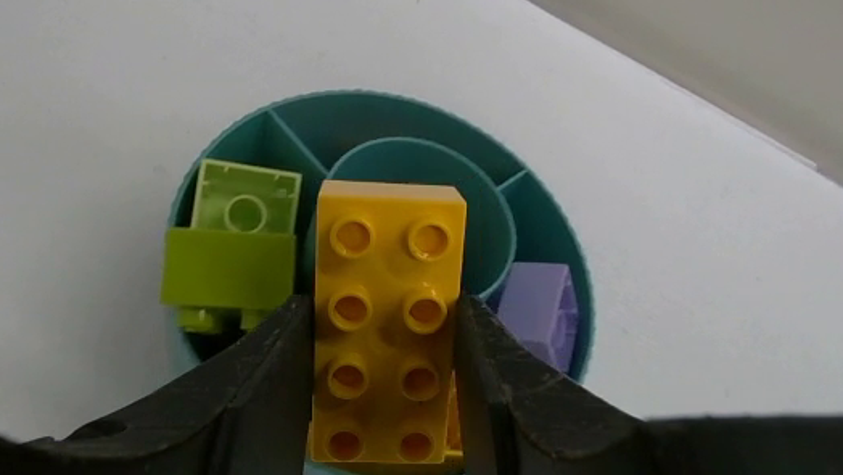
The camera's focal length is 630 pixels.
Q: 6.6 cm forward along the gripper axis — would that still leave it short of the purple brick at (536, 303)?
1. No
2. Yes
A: 1
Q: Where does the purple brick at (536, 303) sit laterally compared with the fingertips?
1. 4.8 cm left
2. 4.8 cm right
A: 2
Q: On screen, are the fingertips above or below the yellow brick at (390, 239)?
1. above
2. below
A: 2
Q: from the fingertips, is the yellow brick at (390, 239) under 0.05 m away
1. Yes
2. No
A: 1
